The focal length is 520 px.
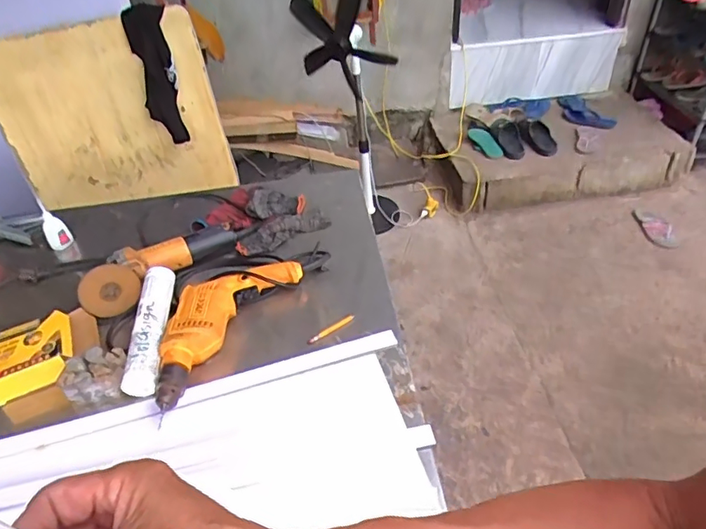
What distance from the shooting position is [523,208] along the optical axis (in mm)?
2213

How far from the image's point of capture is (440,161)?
2345 millimetres

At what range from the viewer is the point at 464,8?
2.443 metres

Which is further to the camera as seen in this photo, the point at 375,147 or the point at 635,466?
the point at 375,147

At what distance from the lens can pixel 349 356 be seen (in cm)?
79.5

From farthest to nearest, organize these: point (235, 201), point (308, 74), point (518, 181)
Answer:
point (518, 181) > point (308, 74) > point (235, 201)

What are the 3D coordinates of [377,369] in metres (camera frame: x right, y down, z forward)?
(0.037, 0.154, 0.768)

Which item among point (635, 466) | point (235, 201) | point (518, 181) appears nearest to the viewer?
point (235, 201)

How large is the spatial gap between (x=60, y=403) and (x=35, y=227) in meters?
0.427

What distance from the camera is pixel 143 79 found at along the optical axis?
151.6cm

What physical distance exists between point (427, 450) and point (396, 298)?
1294mm

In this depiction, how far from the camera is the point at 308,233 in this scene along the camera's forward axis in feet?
3.326

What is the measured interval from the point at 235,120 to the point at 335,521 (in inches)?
72.29

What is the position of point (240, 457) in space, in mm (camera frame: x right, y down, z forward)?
(-147, 252, 683)

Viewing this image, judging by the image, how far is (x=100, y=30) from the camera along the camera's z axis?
4.702 ft

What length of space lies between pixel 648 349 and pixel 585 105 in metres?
1.220

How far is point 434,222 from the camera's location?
2183 mm

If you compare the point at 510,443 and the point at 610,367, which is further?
the point at 610,367

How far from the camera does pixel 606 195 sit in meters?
2.184

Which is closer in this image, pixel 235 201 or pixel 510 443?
pixel 235 201

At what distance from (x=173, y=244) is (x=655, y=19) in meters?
2.065

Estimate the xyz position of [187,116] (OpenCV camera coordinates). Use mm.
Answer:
(-511, -457, 1620)

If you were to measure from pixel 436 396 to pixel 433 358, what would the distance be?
12.3 cm
